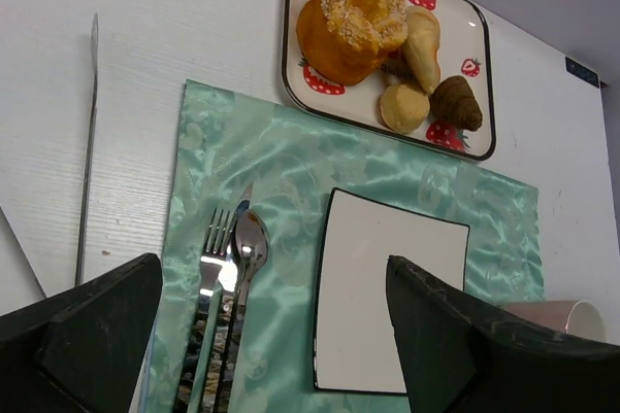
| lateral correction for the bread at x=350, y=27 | right |
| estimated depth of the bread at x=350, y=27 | 42.4 cm |
